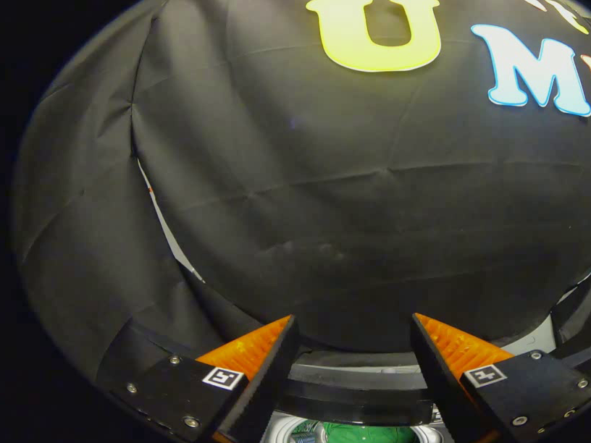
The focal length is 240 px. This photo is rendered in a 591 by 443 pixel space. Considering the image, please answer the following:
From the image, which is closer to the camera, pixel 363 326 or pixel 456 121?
pixel 456 121

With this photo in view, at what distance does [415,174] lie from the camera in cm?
49.2

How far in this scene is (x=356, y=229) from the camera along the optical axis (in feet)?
1.89

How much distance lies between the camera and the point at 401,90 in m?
0.42

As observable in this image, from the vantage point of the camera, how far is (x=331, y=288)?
0.64m

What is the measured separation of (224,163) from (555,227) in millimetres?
959

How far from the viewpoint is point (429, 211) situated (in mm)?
516

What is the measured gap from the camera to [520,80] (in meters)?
0.27

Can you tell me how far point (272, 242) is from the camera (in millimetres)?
617

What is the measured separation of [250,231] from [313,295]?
273 mm

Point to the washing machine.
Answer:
(353,386)

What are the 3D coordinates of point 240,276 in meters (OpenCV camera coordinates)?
(-0.163, 0.177, 0.656)

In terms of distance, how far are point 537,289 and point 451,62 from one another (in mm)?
884

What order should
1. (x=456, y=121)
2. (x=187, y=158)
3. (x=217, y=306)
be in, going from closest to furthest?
(x=456, y=121) < (x=187, y=158) < (x=217, y=306)

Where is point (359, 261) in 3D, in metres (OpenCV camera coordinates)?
(0.165, 0.122, 0.600)

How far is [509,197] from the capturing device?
42.8cm

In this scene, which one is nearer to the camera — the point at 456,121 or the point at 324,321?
the point at 456,121

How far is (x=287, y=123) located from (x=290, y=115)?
0.02 meters
